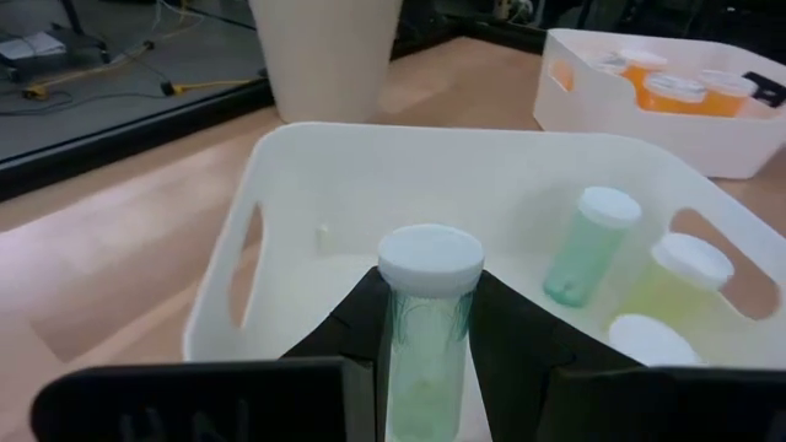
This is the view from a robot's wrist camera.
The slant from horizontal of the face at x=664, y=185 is 78°.
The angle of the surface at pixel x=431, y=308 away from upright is 14°.
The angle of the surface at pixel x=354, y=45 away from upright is 9°.
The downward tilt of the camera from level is 39°.
